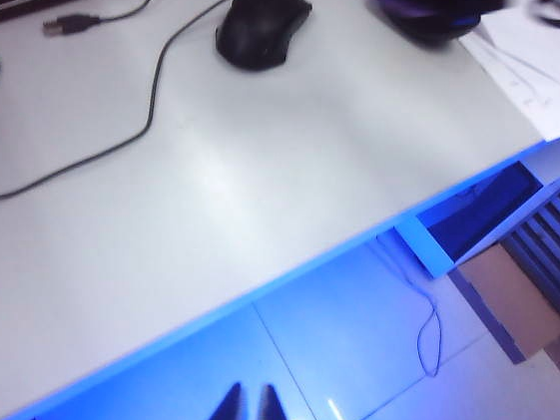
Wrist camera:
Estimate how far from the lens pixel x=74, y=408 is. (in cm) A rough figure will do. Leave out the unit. 90
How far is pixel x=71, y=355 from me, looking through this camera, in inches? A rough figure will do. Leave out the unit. 10
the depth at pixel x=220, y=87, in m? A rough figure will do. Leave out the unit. 0.39
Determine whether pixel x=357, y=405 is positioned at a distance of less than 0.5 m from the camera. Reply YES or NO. NO.
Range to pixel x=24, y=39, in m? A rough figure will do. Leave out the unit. 0.38
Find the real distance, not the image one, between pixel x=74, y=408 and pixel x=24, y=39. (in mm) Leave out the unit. 766
